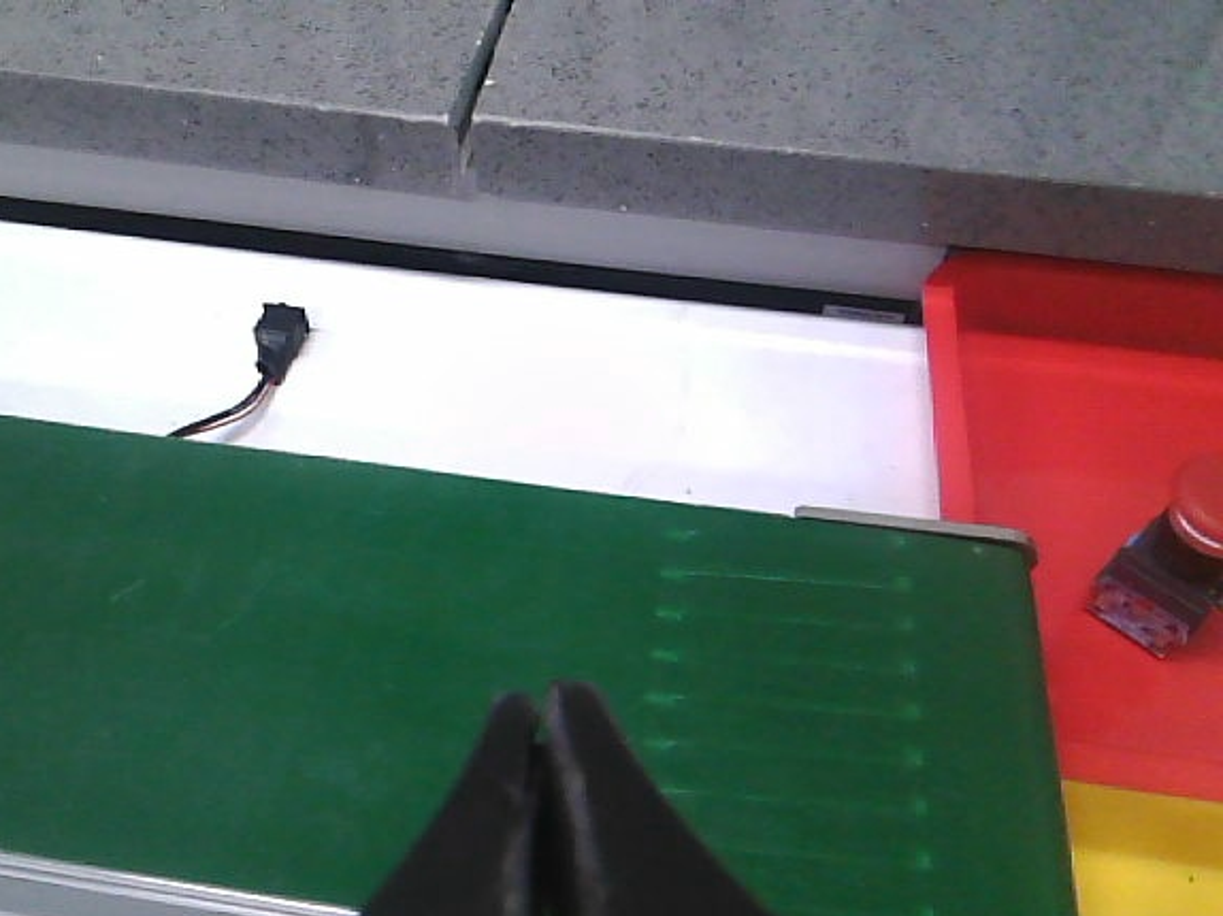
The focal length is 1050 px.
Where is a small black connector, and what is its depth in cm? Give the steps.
Position in the image: (282, 329)
Edge pixels: (262, 376), (291, 307)
Span in pixels = √((291 − 262)² + (376 − 307)²) = 75 px
Real span ≈ 3.7 cm
Distance from the camera = focal length × real span ÷ span in pixels = 1050 × 3.7 ÷ 75 = 51.8 cm
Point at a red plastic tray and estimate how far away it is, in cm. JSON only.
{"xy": [1074, 371], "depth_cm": 49.1}
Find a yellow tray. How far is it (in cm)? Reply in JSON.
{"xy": [1145, 851], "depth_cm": 35.3}
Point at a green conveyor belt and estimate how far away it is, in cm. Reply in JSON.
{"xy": [197, 661], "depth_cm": 32.4}
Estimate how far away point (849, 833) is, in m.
0.294
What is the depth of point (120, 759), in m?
0.305
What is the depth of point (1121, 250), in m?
0.447
